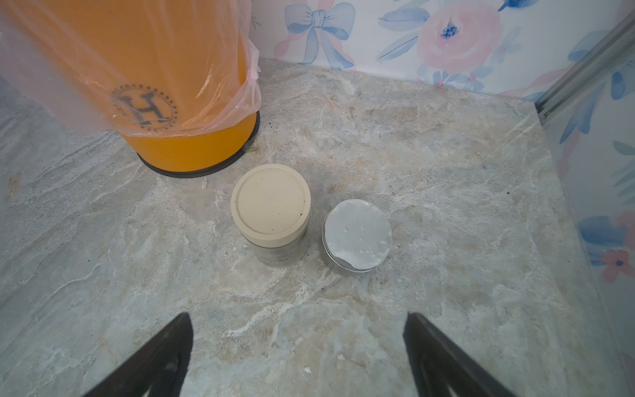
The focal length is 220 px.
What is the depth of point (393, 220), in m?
0.351
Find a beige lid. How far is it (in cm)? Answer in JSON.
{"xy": [272, 195], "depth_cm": 22.4}
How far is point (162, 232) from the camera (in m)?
0.339
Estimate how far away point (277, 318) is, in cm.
28.9
